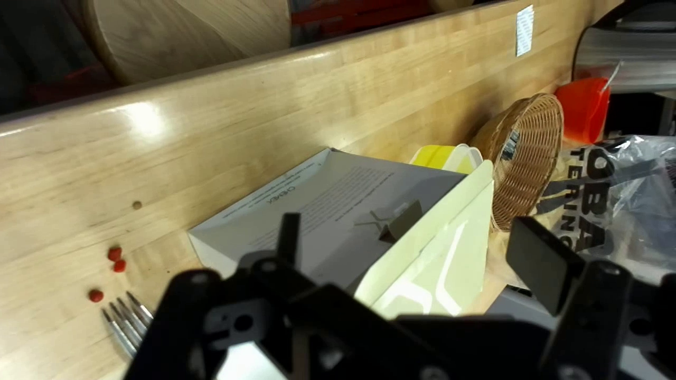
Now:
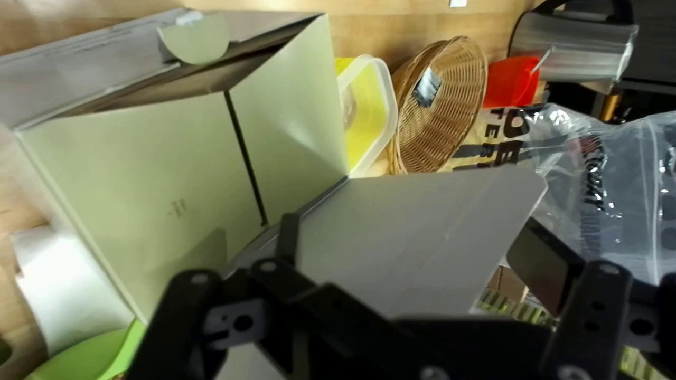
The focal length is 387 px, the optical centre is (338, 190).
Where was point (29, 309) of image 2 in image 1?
out of view
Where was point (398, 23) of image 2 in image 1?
[474, 91]
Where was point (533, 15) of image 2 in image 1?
[595, 31]
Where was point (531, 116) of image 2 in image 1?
[614, 153]
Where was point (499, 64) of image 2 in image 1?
[566, 89]
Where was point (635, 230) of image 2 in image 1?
out of view
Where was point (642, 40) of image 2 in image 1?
out of view
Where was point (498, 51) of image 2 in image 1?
[563, 74]
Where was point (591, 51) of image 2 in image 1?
[663, 62]
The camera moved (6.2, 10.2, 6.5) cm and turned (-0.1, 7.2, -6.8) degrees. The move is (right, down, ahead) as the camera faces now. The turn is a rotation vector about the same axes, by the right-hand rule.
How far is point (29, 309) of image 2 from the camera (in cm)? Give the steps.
Same point in image 1: out of view, so can't triangulate
Estimated depth: about 28.4 cm
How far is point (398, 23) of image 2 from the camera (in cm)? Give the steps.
Same point in image 1: (474, 91)
Lens distortion: small
Without the rotation = (474, 91) rotated by (0.1, -7.2, 6.8) degrees = (432, 107)
Disparity in y = 107 - 23 = 84 px
Pixels from centre = 107 - 190 = -83 px
Depth = (focal length * move down - pixels from centre * move ahead) / disparity = (387 * 10.2 - (-83) * 6.5) / 84 = (3947.4 - (-539.5)) / 84 = 4486.9 / 84 = 53.4 cm
